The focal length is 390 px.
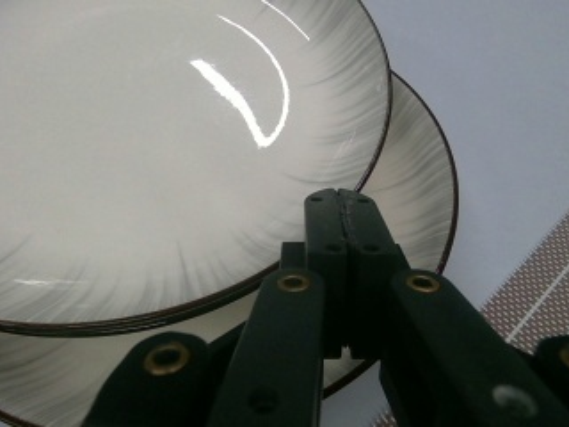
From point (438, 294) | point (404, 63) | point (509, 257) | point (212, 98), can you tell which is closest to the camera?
point (438, 294)

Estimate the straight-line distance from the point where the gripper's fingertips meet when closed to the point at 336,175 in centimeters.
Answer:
5.4

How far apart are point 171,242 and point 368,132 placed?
0.297 feet

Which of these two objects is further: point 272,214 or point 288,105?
point 288,105

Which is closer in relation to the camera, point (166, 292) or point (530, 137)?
point (166, 292)

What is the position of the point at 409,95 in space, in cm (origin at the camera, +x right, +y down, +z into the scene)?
(5.2, -4.9, 15.7)

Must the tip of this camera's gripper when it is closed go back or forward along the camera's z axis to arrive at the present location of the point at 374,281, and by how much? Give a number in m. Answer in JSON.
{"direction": "back", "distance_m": 0.035}

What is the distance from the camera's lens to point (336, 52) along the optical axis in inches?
7.33

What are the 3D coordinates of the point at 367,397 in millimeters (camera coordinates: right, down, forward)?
(26, 57, 117)

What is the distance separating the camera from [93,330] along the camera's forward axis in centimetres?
10.4

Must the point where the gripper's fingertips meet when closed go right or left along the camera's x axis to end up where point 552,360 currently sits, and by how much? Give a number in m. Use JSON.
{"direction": "right", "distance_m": 0.024}

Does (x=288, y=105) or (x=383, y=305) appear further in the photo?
(x=288, y=105)

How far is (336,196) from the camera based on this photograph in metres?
0.108

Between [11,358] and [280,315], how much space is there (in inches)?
3.25

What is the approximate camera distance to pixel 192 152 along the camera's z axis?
0.179 m

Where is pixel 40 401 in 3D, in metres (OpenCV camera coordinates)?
(-0.058, 0.045, 0.095)

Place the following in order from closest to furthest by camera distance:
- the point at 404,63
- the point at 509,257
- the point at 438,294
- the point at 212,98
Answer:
1. the point at 438,294
2. the point at 509,257
3. the point at 212,98
4. the point at 404,63

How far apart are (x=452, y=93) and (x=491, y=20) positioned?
0.288 ft

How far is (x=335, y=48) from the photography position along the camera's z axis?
0.613 ft

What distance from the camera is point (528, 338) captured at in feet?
0.416

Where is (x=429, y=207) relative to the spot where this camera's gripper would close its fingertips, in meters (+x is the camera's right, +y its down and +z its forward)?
(0.034, -0.009, 0.016)

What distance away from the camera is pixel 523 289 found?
0.450ft

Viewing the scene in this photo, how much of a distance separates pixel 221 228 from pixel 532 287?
120mm

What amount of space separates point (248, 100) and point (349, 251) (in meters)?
0.133

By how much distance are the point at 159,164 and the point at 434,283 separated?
13.9 cm

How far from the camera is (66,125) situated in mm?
187

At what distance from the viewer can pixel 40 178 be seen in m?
0.171
